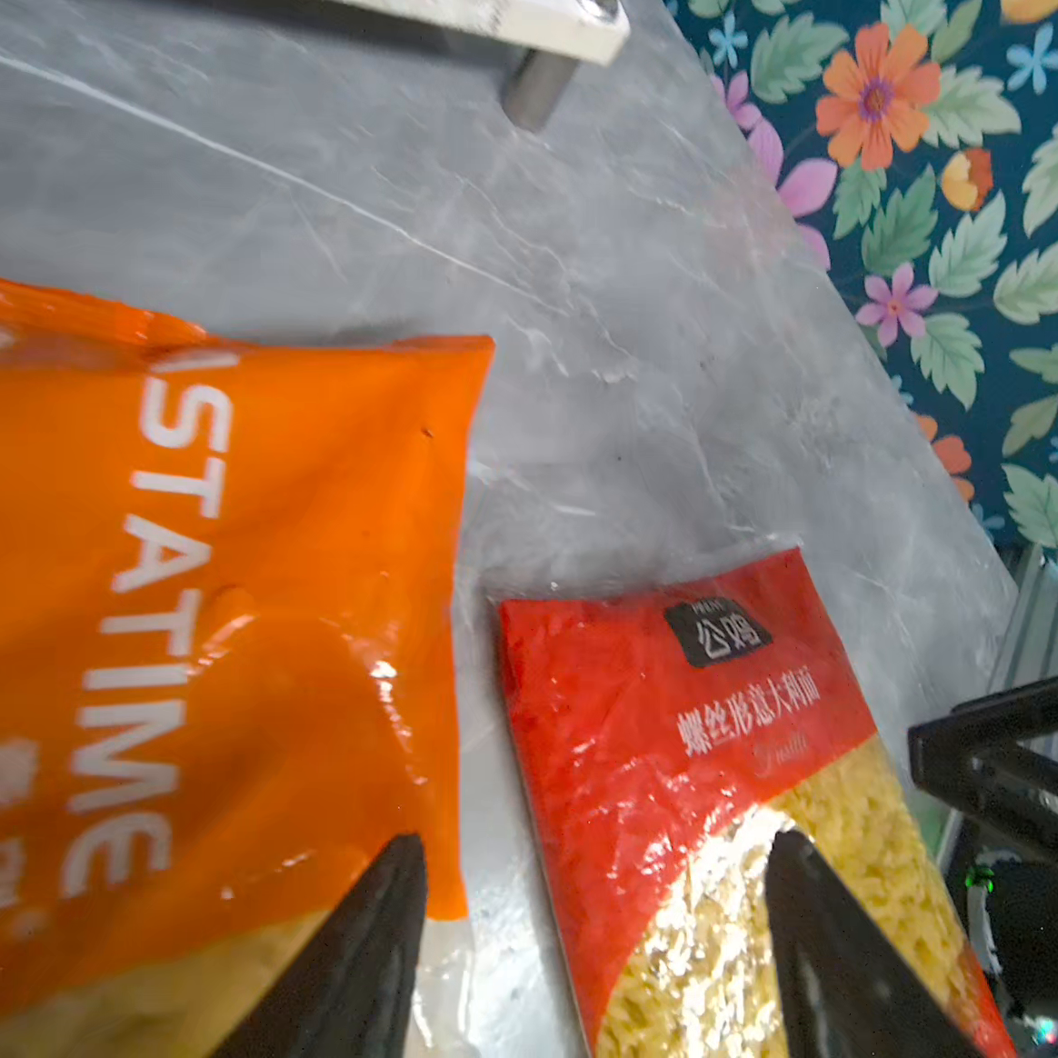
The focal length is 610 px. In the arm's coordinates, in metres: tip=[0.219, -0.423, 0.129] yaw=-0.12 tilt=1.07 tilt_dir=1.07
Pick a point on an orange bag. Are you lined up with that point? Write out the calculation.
Orange bag: pixel (114, 529)
Spot straight below the gripper: (393, 859)
Gap right in the image ≈ -0.082 m
Gap up in the image ≈ 0.057 m
Image right, in the arm's axes = (cos(yaw), sin(yaw)) = (cos(-0.12), sin(-0.12)) = (0.993, -0.120)
Image up, in the arm's axes = (-sin(yaw), cos(yaw)) = (0.120, 0.993)
Move = gap right × image right + gap up × image up = -0.082 × (0.993, -0.120) + 0.057 × (0.120, 0.993) = (-0.075, 0.066) m
New position = tip + move = (0.219, -0.423) + (-0.075, 0.066) = (0.144, -0.357) m
Length of the move = √((-0.075)² + 0.066²) = 0.100 m
Lined up (within 0.02 m)? 0.100 ≥ 0.02, so no
